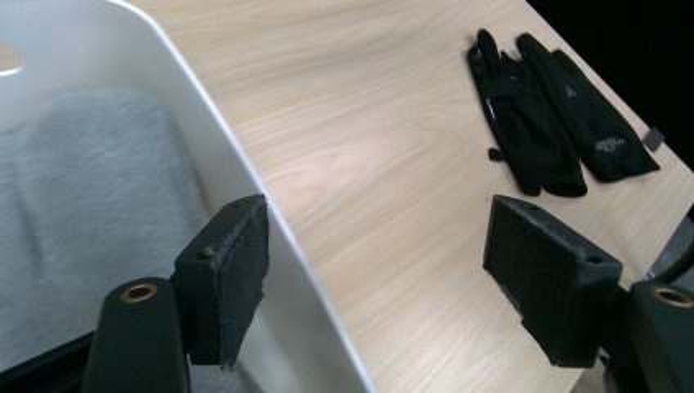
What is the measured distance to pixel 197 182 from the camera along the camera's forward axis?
0.698 feet

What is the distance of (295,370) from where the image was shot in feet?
0.673

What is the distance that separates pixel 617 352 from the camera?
64 mm

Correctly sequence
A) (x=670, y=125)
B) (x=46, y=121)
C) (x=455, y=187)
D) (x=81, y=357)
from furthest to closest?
(x=670, y=125) → (x=455, y=187) → (x=46, y=121) → (x=81, y=357)

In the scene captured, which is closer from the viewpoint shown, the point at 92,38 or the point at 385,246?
the point at 92,38

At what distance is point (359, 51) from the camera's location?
363 mm

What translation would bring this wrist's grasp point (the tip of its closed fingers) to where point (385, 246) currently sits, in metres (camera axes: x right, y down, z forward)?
(0.020, 0.031, 0.164)

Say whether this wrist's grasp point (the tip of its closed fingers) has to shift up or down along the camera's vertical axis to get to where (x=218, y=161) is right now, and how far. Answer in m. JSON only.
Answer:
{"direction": "up", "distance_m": 0.026}

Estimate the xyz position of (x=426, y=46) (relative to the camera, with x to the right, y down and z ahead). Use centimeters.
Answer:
(8.9, -16.9, 39.9)

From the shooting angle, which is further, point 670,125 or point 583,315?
point 670,125

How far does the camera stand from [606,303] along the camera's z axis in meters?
0.068

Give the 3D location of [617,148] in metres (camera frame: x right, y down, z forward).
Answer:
(0.313, -0.056, 0.407)

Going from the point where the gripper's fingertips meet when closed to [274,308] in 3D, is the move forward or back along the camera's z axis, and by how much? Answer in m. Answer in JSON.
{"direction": "forward", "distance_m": 0.088}

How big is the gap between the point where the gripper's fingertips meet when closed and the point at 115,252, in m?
0.125

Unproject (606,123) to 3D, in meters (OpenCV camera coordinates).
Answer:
(0.308, -0.087, 0.419)

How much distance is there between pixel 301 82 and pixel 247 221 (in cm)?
26.3

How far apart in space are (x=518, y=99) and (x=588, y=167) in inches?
4.41

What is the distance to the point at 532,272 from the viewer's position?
0.266ft

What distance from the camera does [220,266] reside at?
0.227 feet

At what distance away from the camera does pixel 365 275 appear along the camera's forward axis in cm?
26.2

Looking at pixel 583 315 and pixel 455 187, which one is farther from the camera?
pixel 455 187

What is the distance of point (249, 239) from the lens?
84 millimetres

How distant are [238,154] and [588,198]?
0.370 m

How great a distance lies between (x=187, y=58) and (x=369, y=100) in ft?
0.532

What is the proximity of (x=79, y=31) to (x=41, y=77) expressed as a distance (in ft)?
0.123

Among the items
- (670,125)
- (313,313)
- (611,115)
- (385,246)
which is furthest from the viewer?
(670,125)

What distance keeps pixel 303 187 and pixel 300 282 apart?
0.127 m
